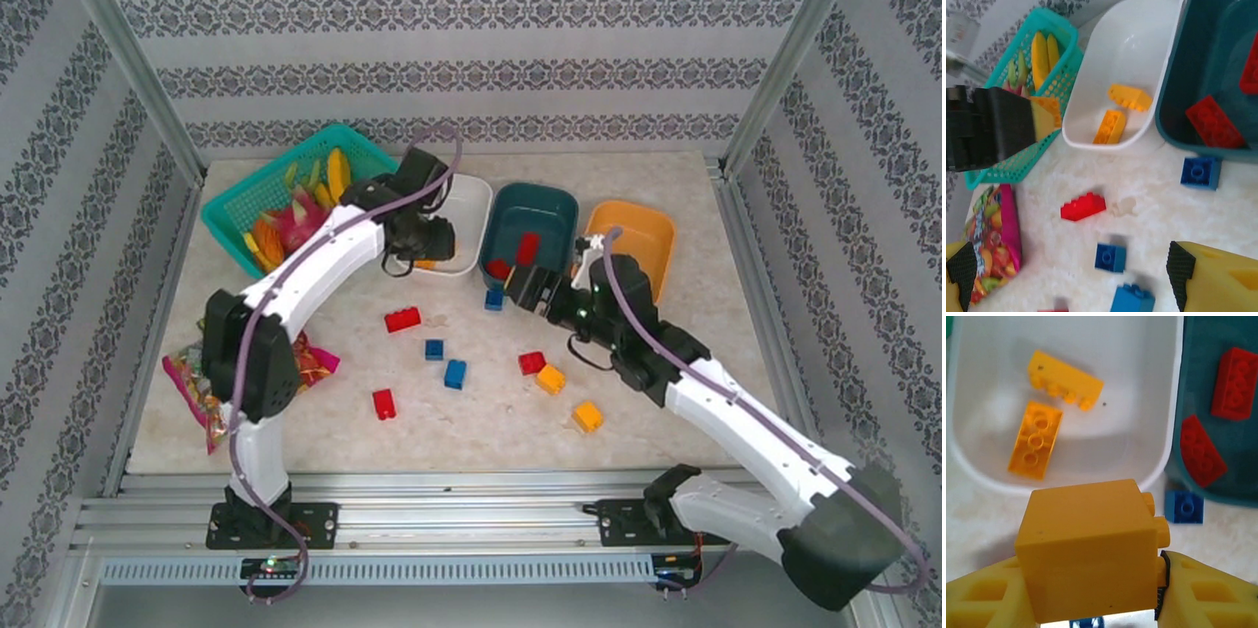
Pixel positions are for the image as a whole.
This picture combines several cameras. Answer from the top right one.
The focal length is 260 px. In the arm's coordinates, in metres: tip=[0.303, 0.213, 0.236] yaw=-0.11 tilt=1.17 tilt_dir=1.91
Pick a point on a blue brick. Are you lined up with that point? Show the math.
Blue brick: pixel (1111, 256)
Spot straight below the gripper: (1252, 284)
Error right in the image ≈ -0.138 m
Error up in the image ≈ 0.038 m
Image right, in the arm's axes = (cos(yaw), sin(yaw)) = (cos(-0.11), sin(-0.11)) = (0.994, -0.110)
Image up, in the arm's axes = (-sin(yaw), cos(yaw)) = (0.110, 0.994)
Move = error right × image right + error up × image up = -0.138 × (0.994, -0.110) + 0.038 × (0.110, 0.994) = (-0.133, 0.053) m
Goal = tip + move = (0.303, 0.213) + (-0.133, 0.053) = (0.170, 0.266) m
Length of the move = √((-0.133)² + 0.053²) = 0.143 m
Lined up (within 0.02 m)? 0.143 ≥ 0.02, so no
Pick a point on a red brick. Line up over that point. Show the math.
Red brick: pixel (1083, 207)
Spot straight below the gripper: (1252, 284)
Error right in the image ≈ -0.171 m
Error up in the image ≈ 0.108 m
Image right, in the arm's axes = (cos(yaw), sin(yaw)) = (cos(-0.11), sin(-0.11)) = (0.994, -0.110)
Image up, in the arm's axes = (-sin(yaw), cos(yaw)) = (0.110, 0.994)
Move = error right × image right + error up × image up = -0.171 × (0.994, -0.110) + 0.108 × (0.110, 0.994) = (-0.158, 0.126) m
Goal = tip + move = (0.303, 0.213) + (-0.158, 0.126) = (0.145, 0.339) m
Length of the move = √((-0.158)² + 0.126²) = 0.202 m
Lined up before the move (within 0.02 m)? 0.202 ≥ 0.02, so no
